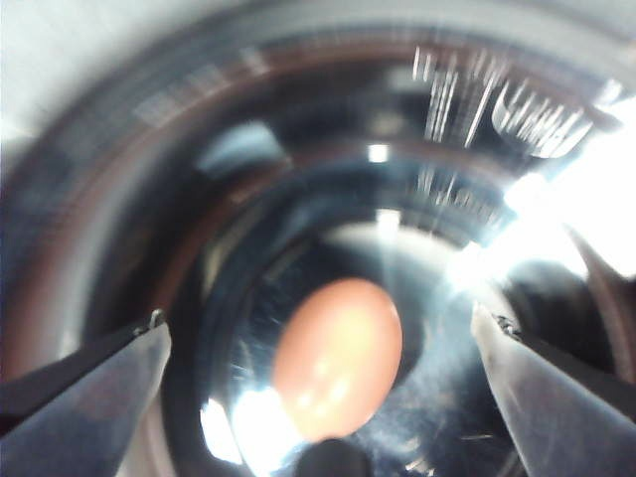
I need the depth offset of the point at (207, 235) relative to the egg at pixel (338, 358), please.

4.6 cm behind.

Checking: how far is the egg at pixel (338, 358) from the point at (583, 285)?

I get 10.4 cm.

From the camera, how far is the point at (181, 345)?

Depth: 18.4 cm.

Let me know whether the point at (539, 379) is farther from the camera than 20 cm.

No.

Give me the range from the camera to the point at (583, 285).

It's 17.8 cm away.

